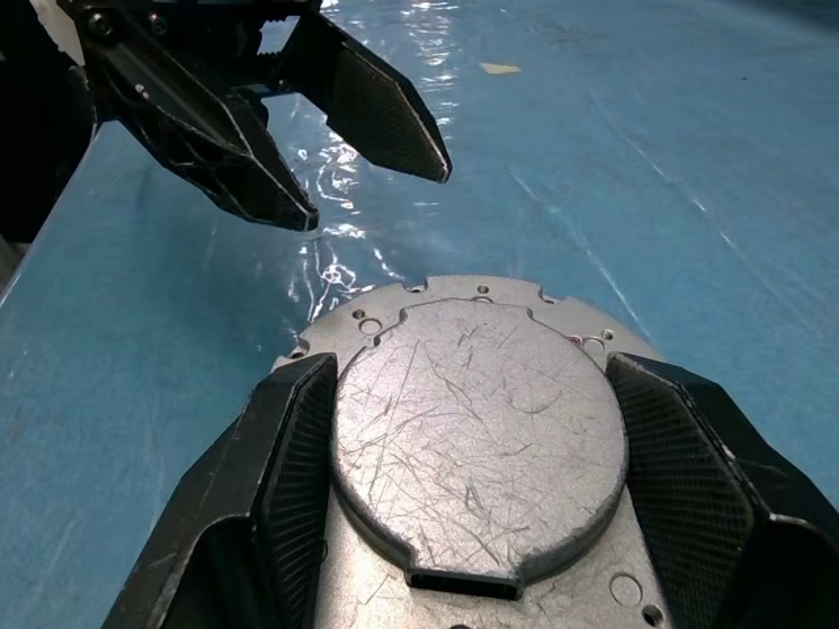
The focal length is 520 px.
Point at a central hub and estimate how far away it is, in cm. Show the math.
Pixel: (481, 446)
Edge pixels: (376, 342), (580, 553)
Span in the image = sqrt((580 - 376)**2 + (553 - 342)**2) = 293 px
Physical span ~ 5.1 cm
Distance = focal length * physical span / span in the image = 520 * 5.1 / 293 = 9.1 cm
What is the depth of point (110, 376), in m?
0.186
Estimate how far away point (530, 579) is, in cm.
7.1
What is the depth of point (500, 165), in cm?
28.1
